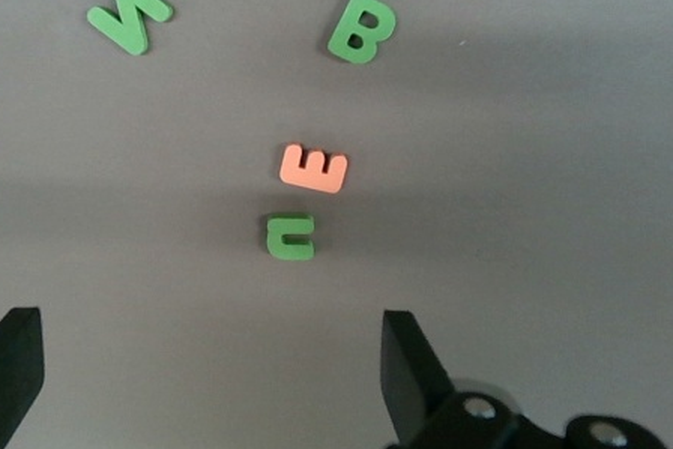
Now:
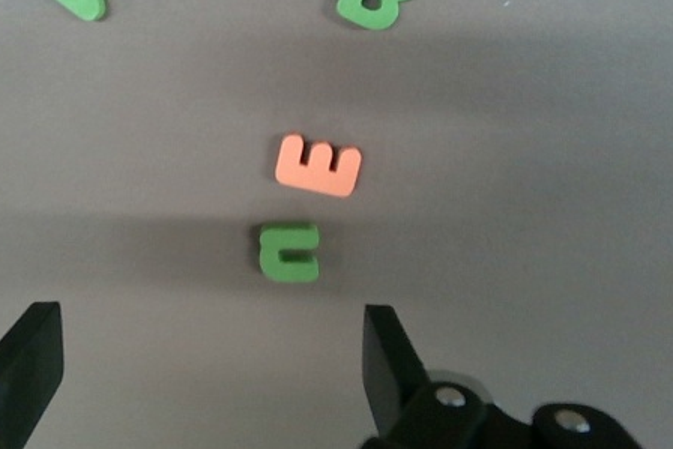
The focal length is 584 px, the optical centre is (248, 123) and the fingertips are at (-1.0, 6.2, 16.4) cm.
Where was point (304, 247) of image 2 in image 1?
[302, 232]
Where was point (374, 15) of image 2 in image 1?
[358, 52]
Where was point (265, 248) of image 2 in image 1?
[271, 233]
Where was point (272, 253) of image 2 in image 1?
[277, 237]
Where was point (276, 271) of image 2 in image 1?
[280, 251]
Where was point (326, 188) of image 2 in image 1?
[320, 186]
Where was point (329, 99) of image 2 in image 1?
[322, 117]
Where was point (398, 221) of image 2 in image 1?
[378, 212]
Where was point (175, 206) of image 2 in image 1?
[199, 198]
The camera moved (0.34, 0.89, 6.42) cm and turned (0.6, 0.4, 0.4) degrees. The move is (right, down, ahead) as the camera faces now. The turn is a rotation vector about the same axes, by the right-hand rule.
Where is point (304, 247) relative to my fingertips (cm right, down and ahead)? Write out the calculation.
Same point in image 1: (302, 232)
Lens distortion: small
With the camera's turn undone = (302, 232) rotated by (-0.6, -0.4, -0.4) degrees = (299, 238)
Shift in y = 238 - 247 = -9 px, too small to triangulate
Depth by eye ≈ 23.8 cm
Right of the camera = (x - centre x) × depth / focal length = (304 - 248) × 23.8 / 584 = 2.3 cm
Down from the camera = (y - centre y) × depth / focal length = (247 - 123) × 23.8 / 584 = 5.1 cm
Offset = (right, down, depth) - fingertips = (2.3, 5.1, 23.8) - (-1.0, 6.2, 16.4) = (3.3, -1.1, 7.4) cm
Is that point where the fingertips would close? no
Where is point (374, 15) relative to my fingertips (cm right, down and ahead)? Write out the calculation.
Same point in image 1: (358, 52)
Lens distortion: small
With the camera's turn undone = (358, 52) rotated by (-0.6, -0.4, -0.4) degrees = (353, 58)
Shift in y = 58 - 15 = 43 px
Pixels from centre = 58 - 123 = -65 px
Depth = (focal length × move down - pixels from centre × move ahead) / shift = (584 × 0.89 - (-65) × 6.42) / 43 = (519.76 - (-417.3)) / 43 = 937.06 / 43 = 21.8 cm
Right of the camera = (x - centre x) × depth / focal length = (374 - 248) × 21.8 / 584 = 4.7 cm
Down from the camera = (y - centre y) × depth / focal length = (15 - 123) × 21.8 / 584 = -4.0 cm
Offset = (right, down, depth) - fingertips = (4.7, -4.0, 21.8) - (-1.0, 6.2, 16.4) = (5.7, -10.2, 5.4) cm
Is that point where the fingertips would close? no
